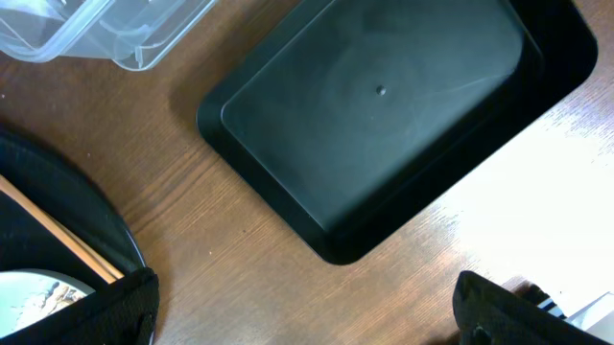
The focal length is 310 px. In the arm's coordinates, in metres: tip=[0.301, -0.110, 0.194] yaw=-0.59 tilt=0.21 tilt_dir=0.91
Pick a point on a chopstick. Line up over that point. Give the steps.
Chopstick: at (71, 241)
Spot straight below the gripper: (302, 162)
Error right in the image ≈ -0.218 m
Error up in the image ≈ -0.076 m
Image right, in the arm's axes = (cos(yaw), sin(yaw)) = (cos(-0.59), sin(-0.59)) = (0.831, -0.556)
Image up, in the arm's axes = (-sin(yaw), cos(yaw)) = (0.556, 0.831)
Move = error right × image right + error up × image up = -0.218 × (0.831, -0.556) + (-0.076) × (0.556, 0.831) = (-0.223, 0.058) m
New position = tip + move = (0.301, -0.110) + (-0.223, 0.058) = (0.078, -0.052) m
Distance to move = √((-0.223)² + 0.058²) = 0.230 m
Lined up already (within 0.02 m)? 0.230 ≥ 0.02, so no
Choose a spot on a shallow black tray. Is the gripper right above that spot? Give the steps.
Shallow black tray: at (385, 90)
Spot straight below the gripper: (302, 162)
Error right in the image ≈ 0.073 m
Error up in the image ≈ 0.064 m
Image right, in the arm's axes = (cos(yaw), sin(yaw)) = (cos(-0.59), sin(-0.59)) = (0.831, -0.556)
Image up, in the arm's axes = (-sin(yaw), cos(yaw)) = (0.556, 0.831)
Move = error right × image right + error up × image up = 0.073 × (0.831, -0.556) + 0.064 × (0.556, 0.831) = (0.096, 0.013) m
New position = tip + move = (0.301, -0.110) + (0.096, 0.013) = (0.397, -0.097) m
Distance to move = √(0.096² + 0.013²) = 0.097 m
Lined up (within 0.02 m)? 0.097 ≥ 0.02, so no
